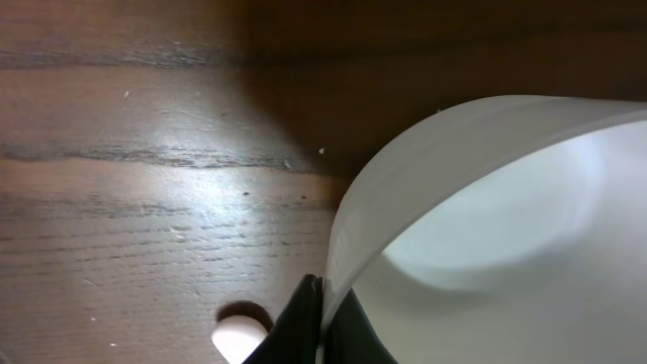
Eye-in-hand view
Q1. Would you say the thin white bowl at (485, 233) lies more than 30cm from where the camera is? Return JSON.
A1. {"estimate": false}

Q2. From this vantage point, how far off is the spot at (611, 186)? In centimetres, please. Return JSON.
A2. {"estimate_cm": 11.2}

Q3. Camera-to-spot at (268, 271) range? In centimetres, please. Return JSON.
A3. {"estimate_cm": 12.7}

